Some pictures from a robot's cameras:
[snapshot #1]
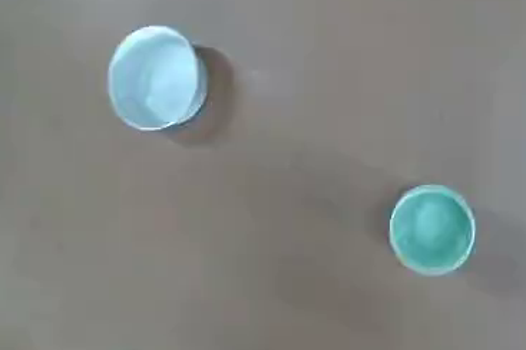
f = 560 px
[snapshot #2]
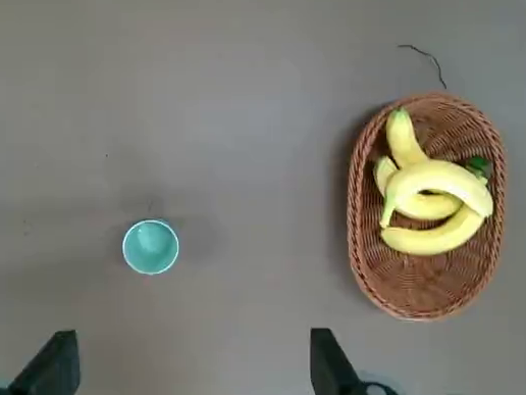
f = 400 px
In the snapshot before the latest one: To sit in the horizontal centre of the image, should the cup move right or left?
left
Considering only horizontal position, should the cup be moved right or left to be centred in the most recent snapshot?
right
